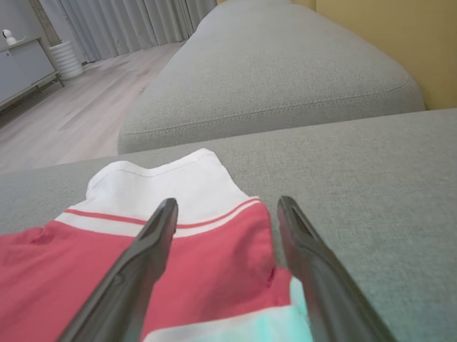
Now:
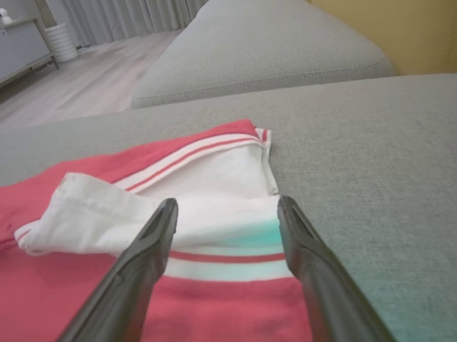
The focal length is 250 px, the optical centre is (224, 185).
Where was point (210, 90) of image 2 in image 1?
[204, 124]
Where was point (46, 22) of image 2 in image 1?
[51, 41]
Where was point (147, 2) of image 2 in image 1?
[149, 15]
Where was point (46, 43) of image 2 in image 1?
[50, 61]
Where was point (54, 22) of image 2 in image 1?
[59, 40]
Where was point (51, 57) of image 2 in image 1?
[56, 75]
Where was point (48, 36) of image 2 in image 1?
[53, 54]
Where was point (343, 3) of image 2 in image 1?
[352, 11]
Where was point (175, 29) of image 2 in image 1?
[178, 41]
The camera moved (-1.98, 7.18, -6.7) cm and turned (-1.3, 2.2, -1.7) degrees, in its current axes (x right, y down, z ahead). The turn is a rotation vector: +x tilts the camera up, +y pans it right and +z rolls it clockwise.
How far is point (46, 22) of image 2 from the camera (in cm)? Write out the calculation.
Same point in image 1: (51, 41)
Lens distortion: too large to triangulate
Depth by eye: about 258.8 cm
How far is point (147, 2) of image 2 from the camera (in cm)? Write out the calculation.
Same point in image 1: (149, 15)
Lens distortion: small
Without the rotation = (149, 15) rotated by (1.3, -2.2, 1.7) degrees = (142, 2)
Parallax in x = 142 - 147 = -5 px, too small to triangulate
Depth by eye: about 296.6 cm
